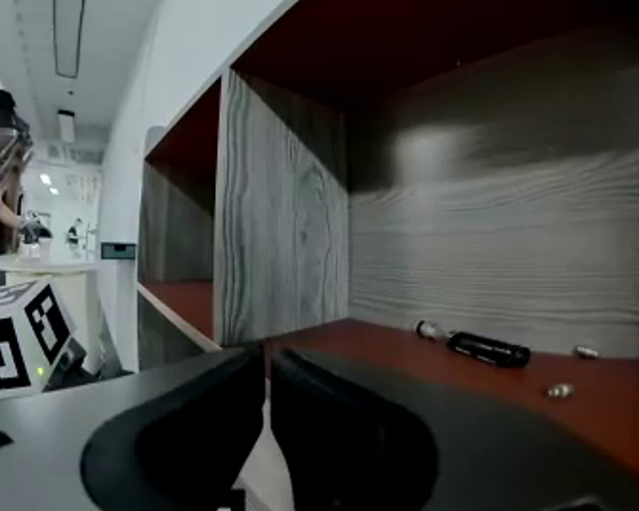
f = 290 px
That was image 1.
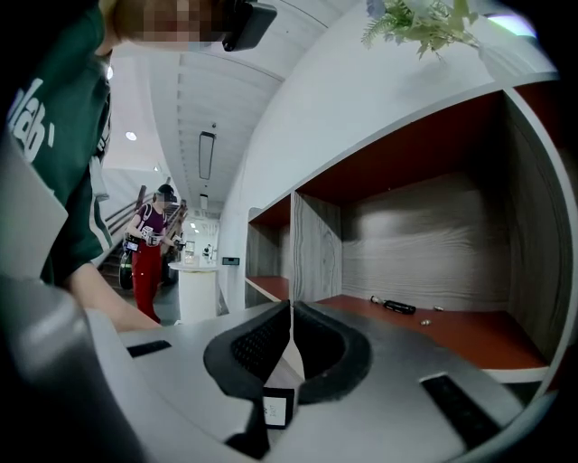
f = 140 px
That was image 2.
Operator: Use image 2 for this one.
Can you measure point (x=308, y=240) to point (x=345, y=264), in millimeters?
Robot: 110
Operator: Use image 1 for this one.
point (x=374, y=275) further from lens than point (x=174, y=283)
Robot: Nope
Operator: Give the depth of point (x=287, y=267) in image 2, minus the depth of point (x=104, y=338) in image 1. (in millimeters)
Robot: -591
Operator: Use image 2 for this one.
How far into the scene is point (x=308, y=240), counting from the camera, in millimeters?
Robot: 278
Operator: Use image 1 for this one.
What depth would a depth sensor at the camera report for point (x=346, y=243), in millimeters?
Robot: 286
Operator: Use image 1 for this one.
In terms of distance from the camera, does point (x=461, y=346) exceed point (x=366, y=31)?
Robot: Yep
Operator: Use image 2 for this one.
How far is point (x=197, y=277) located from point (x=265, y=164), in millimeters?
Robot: 1047
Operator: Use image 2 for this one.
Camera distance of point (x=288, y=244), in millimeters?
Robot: 517
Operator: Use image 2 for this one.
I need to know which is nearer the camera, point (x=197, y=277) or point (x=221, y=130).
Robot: point (x=197, y=277)
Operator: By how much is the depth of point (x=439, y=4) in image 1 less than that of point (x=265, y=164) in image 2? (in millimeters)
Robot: 796
